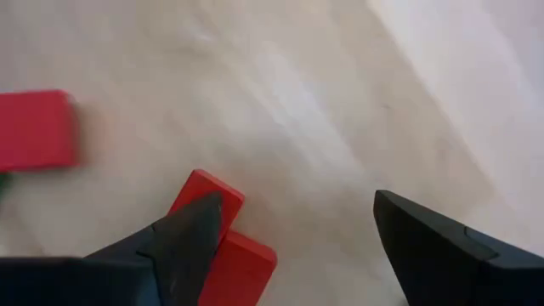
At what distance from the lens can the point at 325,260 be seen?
0.414 feet

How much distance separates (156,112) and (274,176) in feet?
0.199

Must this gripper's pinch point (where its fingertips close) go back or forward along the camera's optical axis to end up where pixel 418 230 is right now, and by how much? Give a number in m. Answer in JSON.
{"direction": "back", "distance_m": 0.030}

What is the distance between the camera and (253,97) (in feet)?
0.414

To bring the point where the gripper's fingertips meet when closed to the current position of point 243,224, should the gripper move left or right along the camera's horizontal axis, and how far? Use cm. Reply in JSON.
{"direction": "left", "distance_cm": 2.5}

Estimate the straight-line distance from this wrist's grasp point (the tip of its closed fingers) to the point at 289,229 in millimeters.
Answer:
23

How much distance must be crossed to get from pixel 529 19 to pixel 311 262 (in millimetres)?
158

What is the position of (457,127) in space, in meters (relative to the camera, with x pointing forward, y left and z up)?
(0.131, -0.088, 0.012)

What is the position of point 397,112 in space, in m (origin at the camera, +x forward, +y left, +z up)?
(0.130, -0.058, 0.019)

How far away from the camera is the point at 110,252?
0.060 meters

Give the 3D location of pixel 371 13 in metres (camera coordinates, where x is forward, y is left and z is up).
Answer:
(0.130, -0.046, 0.067)

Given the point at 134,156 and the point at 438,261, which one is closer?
the point at 438,261

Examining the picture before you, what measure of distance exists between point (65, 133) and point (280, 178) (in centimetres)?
9.0

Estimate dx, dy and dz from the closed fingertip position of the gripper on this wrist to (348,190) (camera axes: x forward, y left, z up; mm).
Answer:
(18, -23, 1)

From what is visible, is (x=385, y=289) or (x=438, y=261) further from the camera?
(x=385, y=289)

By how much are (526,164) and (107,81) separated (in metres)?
0.201

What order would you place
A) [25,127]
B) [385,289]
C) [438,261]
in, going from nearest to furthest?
[438,261]
[25,127]
[385,289]

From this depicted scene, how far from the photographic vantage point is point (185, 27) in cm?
12.5

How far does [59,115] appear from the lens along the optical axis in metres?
0.106

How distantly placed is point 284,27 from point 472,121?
0.329 feet

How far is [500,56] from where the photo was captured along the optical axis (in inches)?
5.24

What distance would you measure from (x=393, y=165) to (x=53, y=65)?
16.1cm

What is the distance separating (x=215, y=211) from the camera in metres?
0.095

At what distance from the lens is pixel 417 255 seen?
80 mm

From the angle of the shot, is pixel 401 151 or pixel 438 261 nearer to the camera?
pixel 438 261

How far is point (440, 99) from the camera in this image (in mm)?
131

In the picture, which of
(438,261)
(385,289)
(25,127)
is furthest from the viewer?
(385,289)
